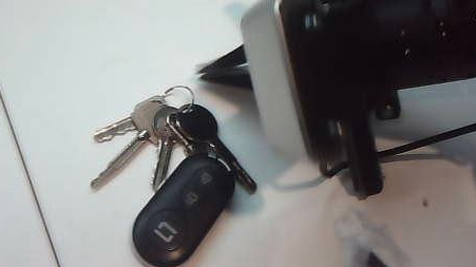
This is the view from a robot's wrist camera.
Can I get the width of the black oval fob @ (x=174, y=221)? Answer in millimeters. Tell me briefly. The black oval fob @ (x=174, y=221): about 35 mm.
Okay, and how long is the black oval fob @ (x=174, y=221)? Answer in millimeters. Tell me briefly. It comes to about 67 mm.
